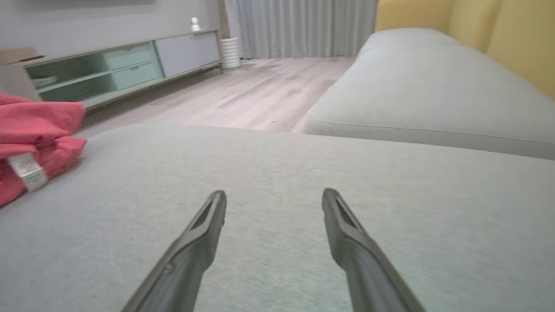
Could you figure out which of the garment located at 7,145 and the long sideboard located at 115,72 is farther away? The long sideboard.
Seen from the camera, which is farther off, the spot at 240,300 or the spot at 351,197? The spot at 351,197.
Which is more close to camera, the spot at 184,119 or the spot at 214,82? The spot at 184,119.
The spot at 379,217 vs the spot at 187,105: is the first one farther from the camera? (Y/N) N.
